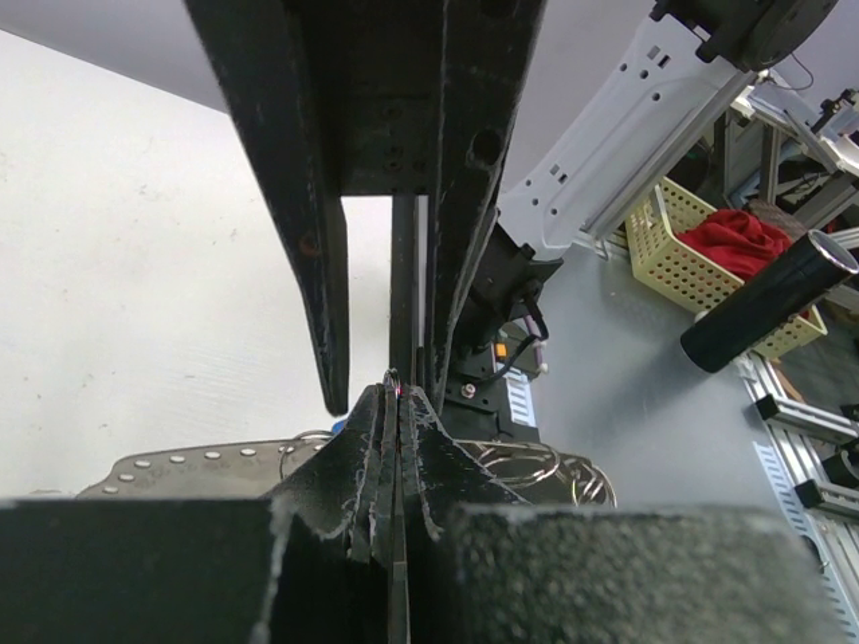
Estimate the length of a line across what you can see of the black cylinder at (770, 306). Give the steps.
Actual size: about 6.5 cm
Opposite edges: (752, 280), (783, 324)
Apparent size = sqrt((783 - 752)^2 + (324 - 280)^2) = 54 px
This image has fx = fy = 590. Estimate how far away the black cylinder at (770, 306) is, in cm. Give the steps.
Depth = focal length * actual size / apparent size = 590 * 6.5 / 54 = 71.0 cm
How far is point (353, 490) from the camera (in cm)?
8.1
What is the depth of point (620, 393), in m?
0.667
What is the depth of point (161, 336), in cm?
46.2
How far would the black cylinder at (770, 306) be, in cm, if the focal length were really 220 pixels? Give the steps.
Depth = focal length * actual size / apparent size = 220 * 6.5 / 54 = 26.5 cm
